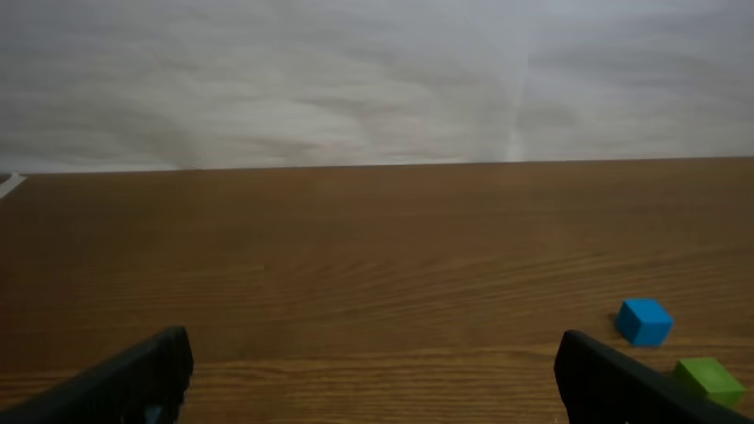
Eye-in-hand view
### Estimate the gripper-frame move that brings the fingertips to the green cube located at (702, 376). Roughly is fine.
Move the gripper 22 centimeters right, 14 centimeters down and 12 centimeters forward.

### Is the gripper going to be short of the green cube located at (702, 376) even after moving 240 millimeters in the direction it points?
No

